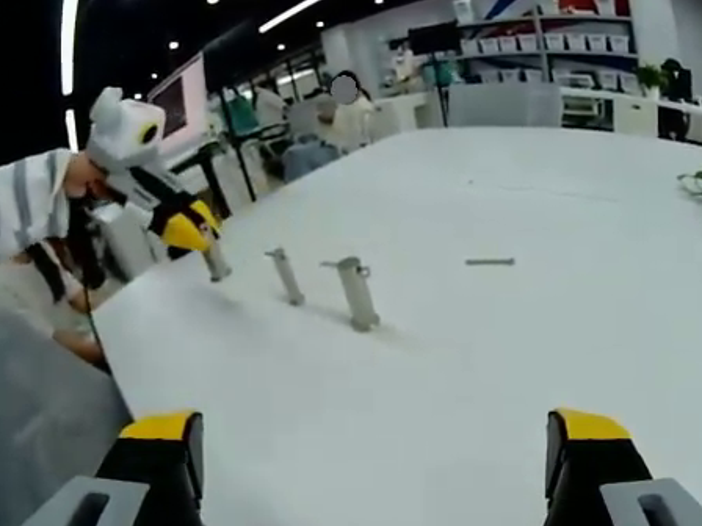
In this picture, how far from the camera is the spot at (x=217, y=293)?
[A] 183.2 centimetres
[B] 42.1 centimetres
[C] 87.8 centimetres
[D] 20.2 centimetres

B

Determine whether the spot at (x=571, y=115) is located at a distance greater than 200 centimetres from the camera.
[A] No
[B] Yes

B

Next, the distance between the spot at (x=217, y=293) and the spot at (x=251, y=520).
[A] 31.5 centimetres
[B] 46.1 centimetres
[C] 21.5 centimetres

A

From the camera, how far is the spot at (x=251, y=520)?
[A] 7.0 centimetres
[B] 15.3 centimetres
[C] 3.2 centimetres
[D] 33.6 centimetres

B

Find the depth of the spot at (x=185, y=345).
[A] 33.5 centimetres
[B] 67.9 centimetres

A

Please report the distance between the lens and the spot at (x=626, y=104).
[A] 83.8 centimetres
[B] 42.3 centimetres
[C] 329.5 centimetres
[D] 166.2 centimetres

D

